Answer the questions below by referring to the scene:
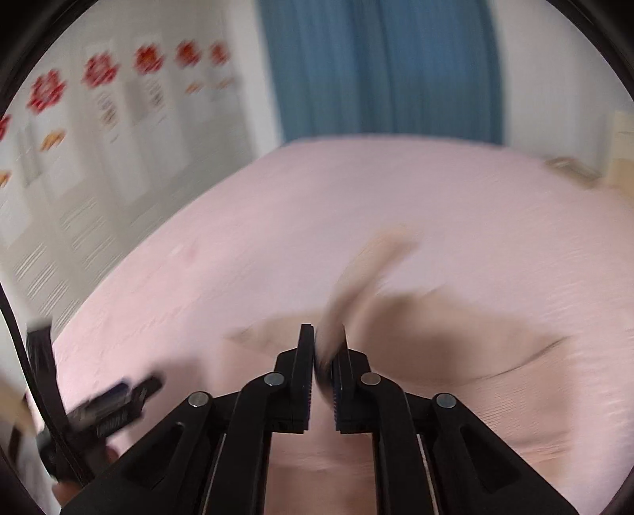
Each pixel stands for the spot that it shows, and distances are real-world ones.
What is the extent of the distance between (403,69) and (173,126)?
66.46 inches

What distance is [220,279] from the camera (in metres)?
0.422

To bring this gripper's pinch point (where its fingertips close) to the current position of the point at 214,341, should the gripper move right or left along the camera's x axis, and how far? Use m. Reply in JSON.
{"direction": "left", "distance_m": 0.154}

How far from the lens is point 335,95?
157.2 cm

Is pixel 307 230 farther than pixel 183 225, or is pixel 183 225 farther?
pixel 183 225

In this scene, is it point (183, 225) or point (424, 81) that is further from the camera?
point (424, 81)

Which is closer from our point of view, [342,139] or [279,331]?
[279,331]

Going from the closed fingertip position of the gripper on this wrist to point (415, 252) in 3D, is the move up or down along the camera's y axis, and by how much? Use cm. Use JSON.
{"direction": "up", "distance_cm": 6.5}

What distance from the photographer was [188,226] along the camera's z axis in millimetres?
647

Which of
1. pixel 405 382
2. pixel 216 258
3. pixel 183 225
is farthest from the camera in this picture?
pixel 183 225

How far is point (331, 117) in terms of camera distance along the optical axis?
171.1 cm

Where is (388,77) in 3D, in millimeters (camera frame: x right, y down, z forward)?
(484, -1395, 1320)

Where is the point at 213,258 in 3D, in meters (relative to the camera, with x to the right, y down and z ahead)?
(-0.227, -0.023, 0.480)

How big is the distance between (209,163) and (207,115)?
0.422 metres

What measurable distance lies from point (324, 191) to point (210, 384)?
0.553 meters

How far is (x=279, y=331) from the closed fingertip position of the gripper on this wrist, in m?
0.192

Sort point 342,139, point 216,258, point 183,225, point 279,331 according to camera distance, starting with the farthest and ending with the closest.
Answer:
point 342,139 → point 183,225 → point 216,258 → point 279,331

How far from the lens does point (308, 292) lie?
1.187 feet

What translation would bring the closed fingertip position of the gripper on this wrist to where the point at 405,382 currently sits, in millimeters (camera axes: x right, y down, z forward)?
(84, 78, 90)

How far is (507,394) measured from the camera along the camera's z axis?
18.2 cm

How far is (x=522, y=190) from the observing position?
0.555m

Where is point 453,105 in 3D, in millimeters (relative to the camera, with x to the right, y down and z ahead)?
(986, -1225, 1321)

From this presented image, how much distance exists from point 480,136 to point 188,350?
211.3 cm

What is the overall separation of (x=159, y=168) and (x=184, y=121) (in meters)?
0.422

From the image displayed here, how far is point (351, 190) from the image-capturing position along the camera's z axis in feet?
2.069

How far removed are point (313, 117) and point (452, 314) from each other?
199.0 cm

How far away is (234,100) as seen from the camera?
1.755 meters
